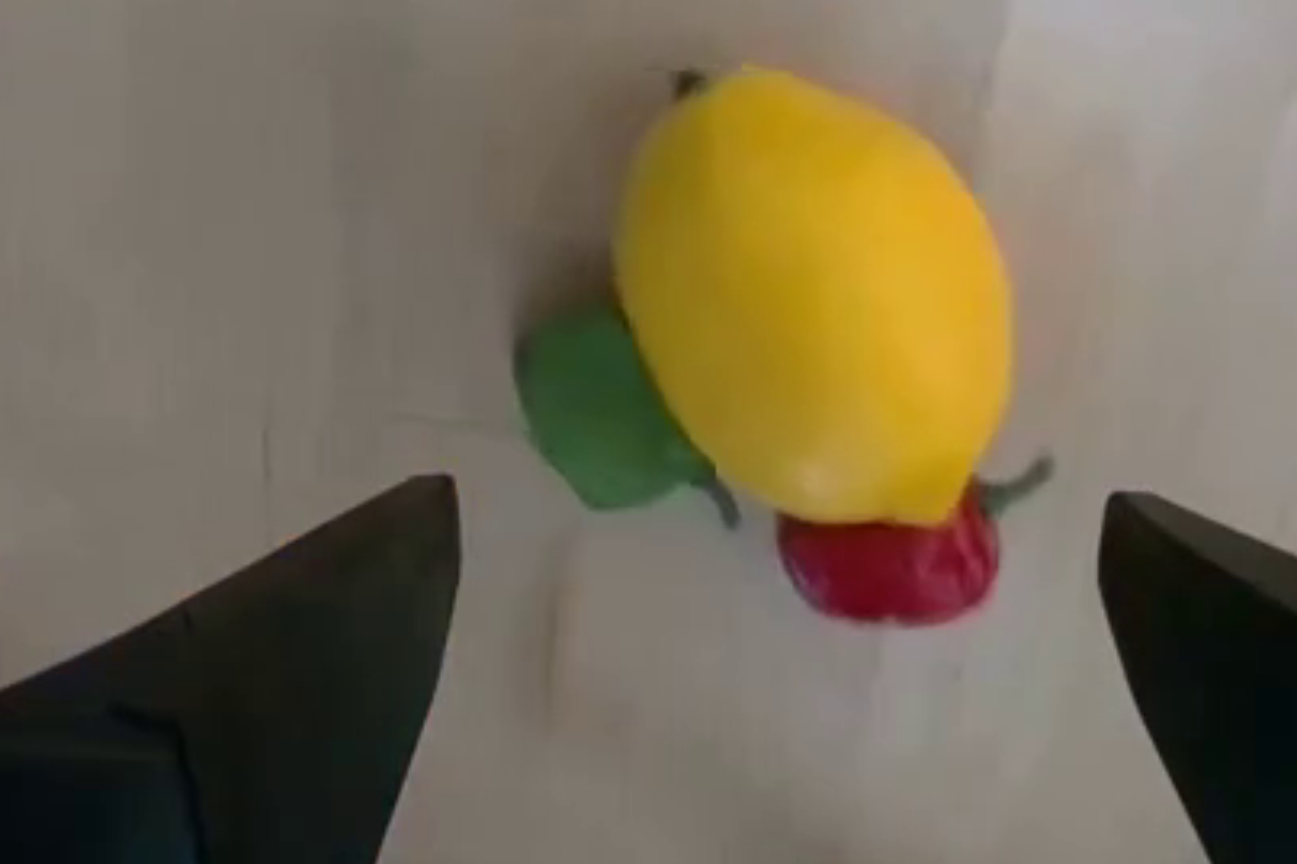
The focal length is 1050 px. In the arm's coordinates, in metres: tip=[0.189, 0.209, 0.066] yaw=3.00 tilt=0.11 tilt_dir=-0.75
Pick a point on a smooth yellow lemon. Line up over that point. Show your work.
Smooth yellow lemon: pixel (817, 293)
Going straight down, the gripper lands at: (795, 428)
Offset right in the picture ≈ 0.003 m
Offset up in the picture ≈ 0.018 m
Picture right, in the arm's axes = (cos(yaw), sin(yaw)) = (cos(3.00), sin(3.00)) = (-0.990, 0.141)
Picture up, in the arm's axes = (-sin(yaw), cos(yaw)) = (-0.141, -0.990)
Move = offset right × picture right + offset up × picture up = 0.003 × (-0.990, 0.141) + 0.018 × (-0.141, -0.990) = (-0.006, -0.017) m
Target = tip + move = (0.189, 0.209) + (-0.006, -0.017) = (0.183, 0.192) m
Distance to move = √((-0.006)² + (-0.017)²) = 0.018 m
Lined up before the move (within 0.02 m)? 0.018 < 0.02, so yes
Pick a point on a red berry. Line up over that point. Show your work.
Red berry: pixel (884, 560)
Going straight down, the gripper lands at: (795, 428)
Offset right in the picture ≈ 0.016 m
Offset up in the picture ≈ -0.032 m
Picture right, in the arm's axes = (cos(yaw), sin(yaw)) = (cos(3.00), sin(3.00)) = (-0.990, 0.141)
Picture up, in the arm's axes = (-sin(yaw), cos(yaw)) = (-0.141, -0.990)
Move = offset right × picture right + offset up × picture up = 0.016 × (-0.990, 0.141) + (-0.032) × (-0.141, -0.990) = (-0.011, 0.034) m
Target = tip + move = (0.189, 0.209) + (-0.011, 0.034) = (0.178, 0.243) m
Distance to move = √((-0.011)² + 0.034²) = 0.036 m
Lined up before the move (within 0.02 m)? 0.036 ≥ 0.02, so no
